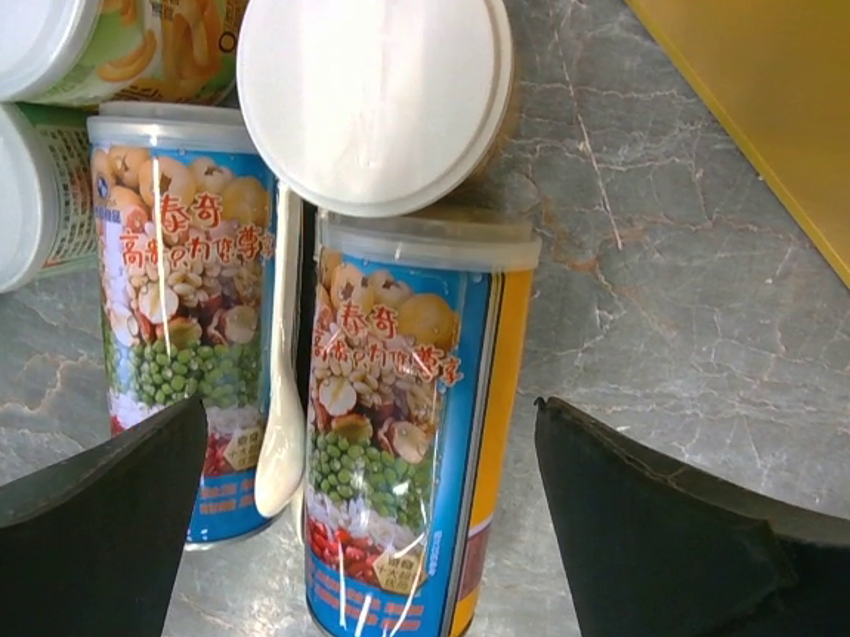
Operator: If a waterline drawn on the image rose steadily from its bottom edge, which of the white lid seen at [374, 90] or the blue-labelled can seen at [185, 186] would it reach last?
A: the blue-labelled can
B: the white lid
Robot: B: the white lid
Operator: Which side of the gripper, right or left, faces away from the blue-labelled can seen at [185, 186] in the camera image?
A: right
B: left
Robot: A: right
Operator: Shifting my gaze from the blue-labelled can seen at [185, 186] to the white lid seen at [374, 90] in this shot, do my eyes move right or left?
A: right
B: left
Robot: A: right
